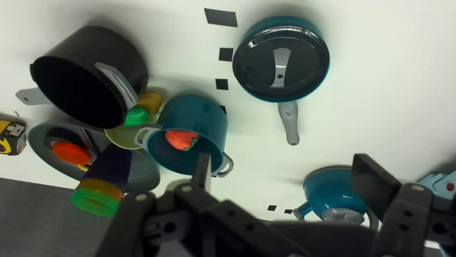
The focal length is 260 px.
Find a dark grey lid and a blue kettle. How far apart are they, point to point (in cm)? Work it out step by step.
Dark grey lid: at (258, 71), depth ≈ 33.0 cm
Blue kettle: at (328, 189), depth ≈ 46.8 cm
Difference across the image ≈ 22.8 cm
Depth difference = 46.8 - 33.0 = 13.8 cm
Distance = sqrt(difference across the image^2 + depth difference^2) = sqrt(22.8^2 + 13.8^2) = 26.7 cm
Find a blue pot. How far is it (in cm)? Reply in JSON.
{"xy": [200, 116], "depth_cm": 36.6}
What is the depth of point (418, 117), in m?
0.387
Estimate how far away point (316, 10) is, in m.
0.292
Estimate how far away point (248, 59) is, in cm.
31.4
